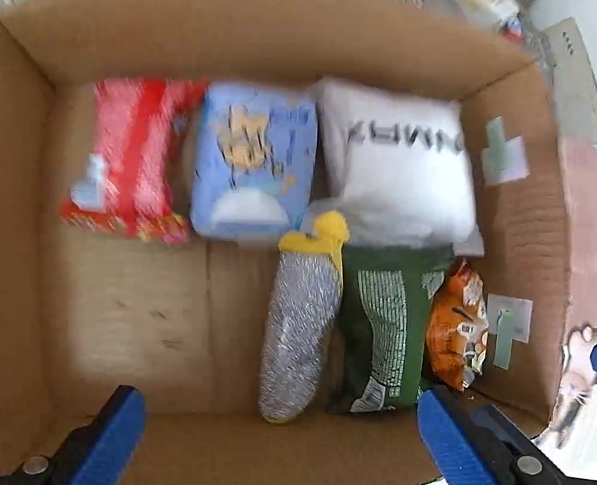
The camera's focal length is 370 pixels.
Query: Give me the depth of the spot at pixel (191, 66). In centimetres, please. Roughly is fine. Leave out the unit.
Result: 23
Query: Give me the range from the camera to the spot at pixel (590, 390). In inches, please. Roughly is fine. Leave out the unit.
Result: 14
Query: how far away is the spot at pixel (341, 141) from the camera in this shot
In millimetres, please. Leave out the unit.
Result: 214
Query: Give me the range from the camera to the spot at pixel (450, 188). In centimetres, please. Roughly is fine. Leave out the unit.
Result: 21
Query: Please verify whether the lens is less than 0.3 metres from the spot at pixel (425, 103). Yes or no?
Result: Yes.
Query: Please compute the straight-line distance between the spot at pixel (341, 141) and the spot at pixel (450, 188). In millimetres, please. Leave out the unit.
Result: 73
